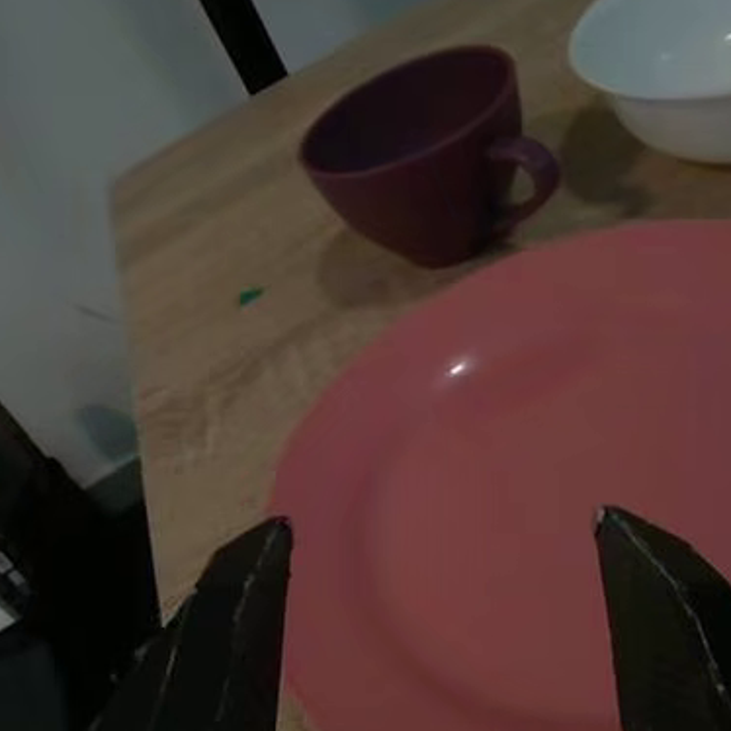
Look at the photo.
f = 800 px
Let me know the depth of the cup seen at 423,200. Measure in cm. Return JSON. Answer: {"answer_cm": 31.3}
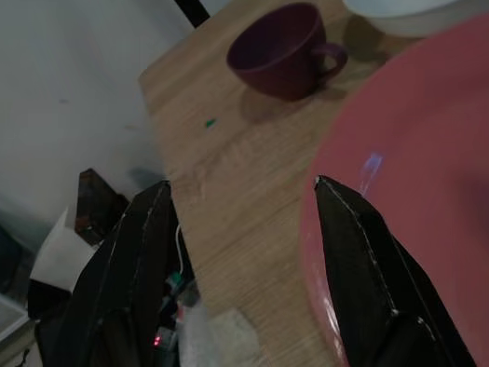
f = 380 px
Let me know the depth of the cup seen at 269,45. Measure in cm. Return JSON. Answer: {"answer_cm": 39.1}
